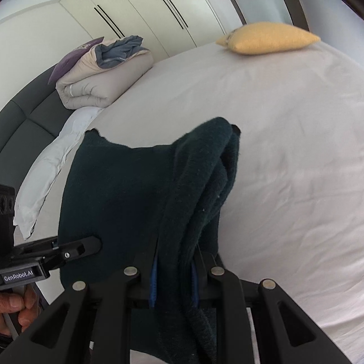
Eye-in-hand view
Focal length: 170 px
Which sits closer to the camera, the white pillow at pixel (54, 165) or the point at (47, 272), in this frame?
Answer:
The point at (47, 272) sits closer.
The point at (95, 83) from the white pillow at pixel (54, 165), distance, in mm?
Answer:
~573 mm
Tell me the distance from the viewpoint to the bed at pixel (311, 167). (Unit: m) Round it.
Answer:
The camera is 0.22 m from the bed at pixel (311, 167).
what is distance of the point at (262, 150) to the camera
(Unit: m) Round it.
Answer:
It's 0.28 m away.
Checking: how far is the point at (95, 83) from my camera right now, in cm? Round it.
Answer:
Maybe 87 cm.
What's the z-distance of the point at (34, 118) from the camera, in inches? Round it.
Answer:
Maybe 35 in.
